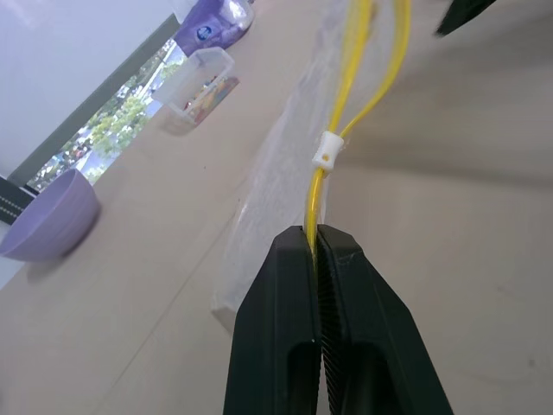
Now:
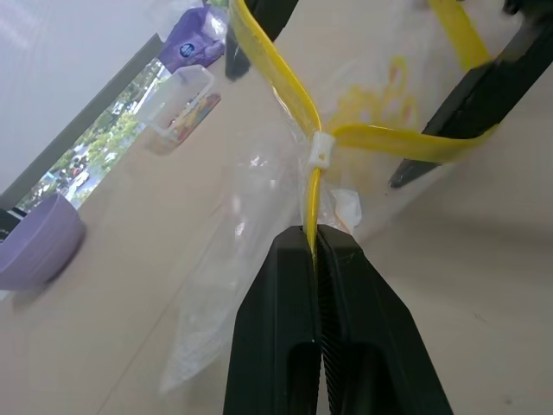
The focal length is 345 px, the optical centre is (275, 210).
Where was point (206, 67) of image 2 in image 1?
[225, 50]
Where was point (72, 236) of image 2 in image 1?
[87, 212]
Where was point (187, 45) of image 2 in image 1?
[205, 28]
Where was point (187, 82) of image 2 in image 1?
[204, 64]
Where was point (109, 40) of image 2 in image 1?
[122, 21]
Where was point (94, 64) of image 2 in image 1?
[107, 44]
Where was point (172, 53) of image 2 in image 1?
[189, 35]
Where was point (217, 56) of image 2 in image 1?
[234, 40]
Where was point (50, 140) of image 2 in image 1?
[61, 119]
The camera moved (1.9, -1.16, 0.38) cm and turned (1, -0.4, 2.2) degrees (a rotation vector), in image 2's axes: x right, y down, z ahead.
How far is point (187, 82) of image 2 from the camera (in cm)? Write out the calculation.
In image 1: (204, 64)
Lens distortion: small
Corrected for the turn = (204, 64) rotated by (-1, 0.4, -2.2) degrees = (202, 74)
Parallax in x = 202 - 187 = 15 px
Pixels from centre = 202 - 275 = -73 px
Depth = (focal length × move right - pixels from centre × move ahead) / parallax = (345 × 1.9 - (-73) × 0.38) / 15 = (655.5 - (-27.74)) / 15 = 683.24 / 15 = 45.5 cm
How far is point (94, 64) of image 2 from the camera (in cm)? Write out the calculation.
In image 1: (107, 44)
Lens distortion: small
Corrected for the turn = (107, 44) rotated by (-1, 0.4, -2.2) degrees = (105, 58)
Parallax in x = 105 - 94 = 11 px
Pixels from centre = 105 - 275 = -170 px
Depth = (focal length × move right - pixels from centre × move ahead) / parallax = (345 × 1.9 - (-170) × 0.38) / 11 = (655.5 - (-64.6)) / 11 = 720.1 / 11 = 65.5 cm
